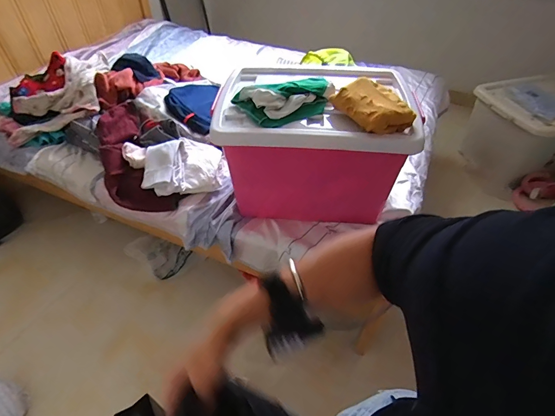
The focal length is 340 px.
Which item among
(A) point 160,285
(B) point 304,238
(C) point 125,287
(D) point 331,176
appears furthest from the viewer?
(C) point 125,287

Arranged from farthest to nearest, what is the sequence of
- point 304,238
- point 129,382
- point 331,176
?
point 129,382, point 304,238, point 331,176

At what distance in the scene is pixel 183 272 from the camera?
5.065 ft

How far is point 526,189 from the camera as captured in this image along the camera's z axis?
1984 millimetres

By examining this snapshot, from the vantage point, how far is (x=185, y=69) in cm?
173.8

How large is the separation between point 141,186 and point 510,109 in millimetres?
1915

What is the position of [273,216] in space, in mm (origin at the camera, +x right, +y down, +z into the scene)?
(-16, 29, 1155)

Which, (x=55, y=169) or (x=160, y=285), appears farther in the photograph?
(x=160, y=285)

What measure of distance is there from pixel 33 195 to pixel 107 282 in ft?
1.999

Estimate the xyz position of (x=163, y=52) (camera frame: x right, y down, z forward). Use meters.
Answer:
(-0.682, -0.930, 2.021)

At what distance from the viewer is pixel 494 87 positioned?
1938 mm

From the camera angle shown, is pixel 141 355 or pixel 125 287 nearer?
pixel 141 355

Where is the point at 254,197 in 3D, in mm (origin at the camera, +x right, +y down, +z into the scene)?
(-75, -34, 1099)

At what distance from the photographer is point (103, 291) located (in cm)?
194.4

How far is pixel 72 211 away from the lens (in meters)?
1.868

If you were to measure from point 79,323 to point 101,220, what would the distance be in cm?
63.2

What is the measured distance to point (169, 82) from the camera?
4.958ft

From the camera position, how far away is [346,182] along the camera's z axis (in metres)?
1.013

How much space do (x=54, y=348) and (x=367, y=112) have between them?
1.952m

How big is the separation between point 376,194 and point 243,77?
22.80 inches

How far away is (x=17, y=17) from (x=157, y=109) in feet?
3.021

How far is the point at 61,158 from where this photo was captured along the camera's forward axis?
1.347m

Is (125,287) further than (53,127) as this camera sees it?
Yes
